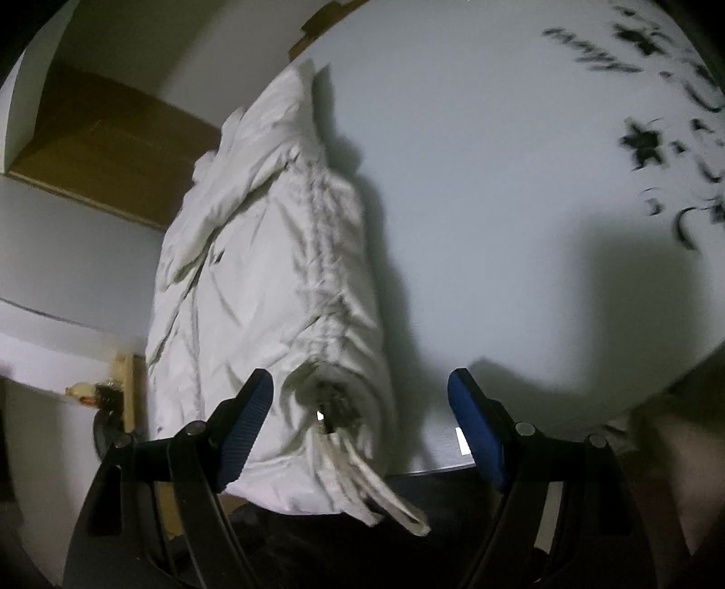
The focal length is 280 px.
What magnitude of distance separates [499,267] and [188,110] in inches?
82.30

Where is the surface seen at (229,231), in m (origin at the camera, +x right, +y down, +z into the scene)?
(-0.130, -0.068, 0.253)

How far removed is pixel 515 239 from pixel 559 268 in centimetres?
2.9

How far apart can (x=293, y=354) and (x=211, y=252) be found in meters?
0.202

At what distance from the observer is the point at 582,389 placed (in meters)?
0.090

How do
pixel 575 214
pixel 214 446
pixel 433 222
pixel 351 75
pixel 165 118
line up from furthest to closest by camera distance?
pixel 165 118, pixel 351 75, pixel 433 222, pixel 575 214, pixel 214 446

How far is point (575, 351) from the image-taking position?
0.097 meters

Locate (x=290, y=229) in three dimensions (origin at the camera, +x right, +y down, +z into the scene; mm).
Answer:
(-44, -45, 176)

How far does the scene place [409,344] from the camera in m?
0.158

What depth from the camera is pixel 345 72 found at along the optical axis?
11.49 inches

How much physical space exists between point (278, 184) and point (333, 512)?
0.233m

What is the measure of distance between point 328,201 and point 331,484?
0.174 m

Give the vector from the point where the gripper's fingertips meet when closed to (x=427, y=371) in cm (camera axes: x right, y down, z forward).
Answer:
(3.8, 0.4, 1.7)

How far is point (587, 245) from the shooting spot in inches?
3.93

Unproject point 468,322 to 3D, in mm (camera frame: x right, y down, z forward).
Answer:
(58, 13, 137)

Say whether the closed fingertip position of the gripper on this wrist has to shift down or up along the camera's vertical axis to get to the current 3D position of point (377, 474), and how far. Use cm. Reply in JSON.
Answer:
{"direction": "down", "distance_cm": 5.1}

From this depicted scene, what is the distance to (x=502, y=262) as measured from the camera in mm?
131

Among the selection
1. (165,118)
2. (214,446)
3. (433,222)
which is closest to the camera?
(214,446)

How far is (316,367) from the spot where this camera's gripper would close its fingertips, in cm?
2.5

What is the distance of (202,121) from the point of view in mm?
1370

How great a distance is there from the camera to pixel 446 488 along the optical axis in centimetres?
11.9

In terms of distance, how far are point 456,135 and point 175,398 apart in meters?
0.450

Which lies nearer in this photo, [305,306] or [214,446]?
[214,446]

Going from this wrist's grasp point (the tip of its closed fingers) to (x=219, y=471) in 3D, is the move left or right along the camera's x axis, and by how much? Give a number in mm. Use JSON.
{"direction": "left", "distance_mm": 41}

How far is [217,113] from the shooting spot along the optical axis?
1403 millimetres

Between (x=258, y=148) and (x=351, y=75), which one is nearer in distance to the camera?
(x=258, y=148)
